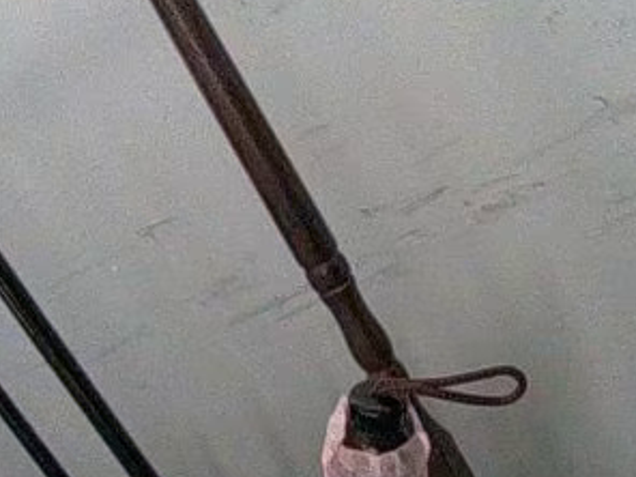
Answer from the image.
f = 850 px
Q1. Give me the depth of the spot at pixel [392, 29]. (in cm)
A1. 33.3 cm

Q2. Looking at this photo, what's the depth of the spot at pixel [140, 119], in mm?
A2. 391 mm

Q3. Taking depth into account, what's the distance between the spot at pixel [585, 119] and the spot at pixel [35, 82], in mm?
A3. 247 mm

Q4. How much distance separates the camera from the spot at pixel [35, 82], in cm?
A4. 40.1 cm

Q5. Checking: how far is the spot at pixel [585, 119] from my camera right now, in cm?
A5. 32.5 cm

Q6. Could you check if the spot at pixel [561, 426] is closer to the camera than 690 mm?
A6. Yes

